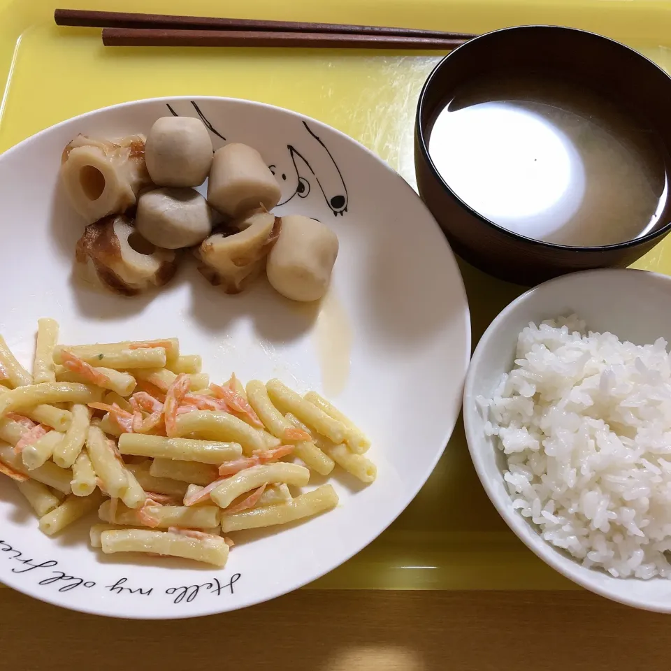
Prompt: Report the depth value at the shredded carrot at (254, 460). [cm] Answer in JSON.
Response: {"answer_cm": 33.2}

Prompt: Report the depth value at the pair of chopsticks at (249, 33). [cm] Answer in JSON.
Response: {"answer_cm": 43.6}

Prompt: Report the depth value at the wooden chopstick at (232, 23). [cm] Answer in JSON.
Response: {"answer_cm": 43.7}

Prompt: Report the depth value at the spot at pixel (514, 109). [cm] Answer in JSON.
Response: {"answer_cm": 38.5}

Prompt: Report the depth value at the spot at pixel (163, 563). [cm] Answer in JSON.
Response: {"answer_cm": 32.4}

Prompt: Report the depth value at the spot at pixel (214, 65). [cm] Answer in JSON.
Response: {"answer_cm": 43.7}

